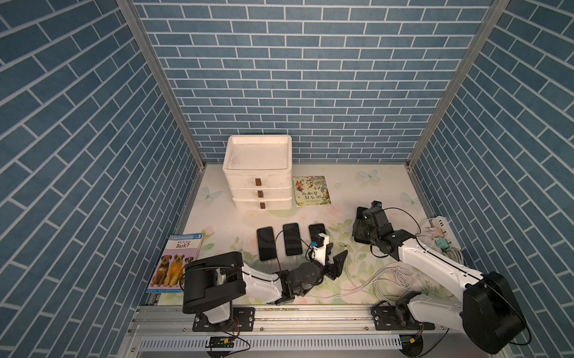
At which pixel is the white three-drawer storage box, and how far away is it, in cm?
(257, 169), 86.4 cm
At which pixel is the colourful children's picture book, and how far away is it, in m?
(310, 191), 1.107 m
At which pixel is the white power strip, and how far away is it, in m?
(441, 222), 0.978 m
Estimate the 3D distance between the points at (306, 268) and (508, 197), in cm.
67.6
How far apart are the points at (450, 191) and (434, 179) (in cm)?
11.7
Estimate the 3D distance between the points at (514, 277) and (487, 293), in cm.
35.7
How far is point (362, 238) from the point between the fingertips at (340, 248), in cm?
9.7
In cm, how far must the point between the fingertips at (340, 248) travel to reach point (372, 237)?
12.1
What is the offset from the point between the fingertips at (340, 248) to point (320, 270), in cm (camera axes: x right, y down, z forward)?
-7.8, 4.1, -8.5
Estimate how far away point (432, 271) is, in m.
0.51
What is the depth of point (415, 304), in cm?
62.9
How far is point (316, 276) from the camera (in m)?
0.59
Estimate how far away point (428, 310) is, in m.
0.58
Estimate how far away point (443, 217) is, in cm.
100.6
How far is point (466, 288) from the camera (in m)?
0.44
